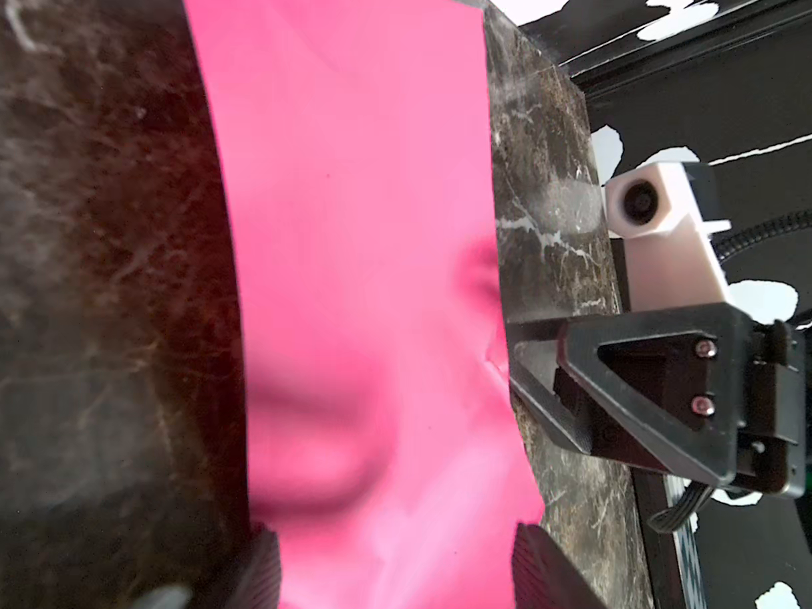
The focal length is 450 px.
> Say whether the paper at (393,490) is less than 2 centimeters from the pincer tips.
nope
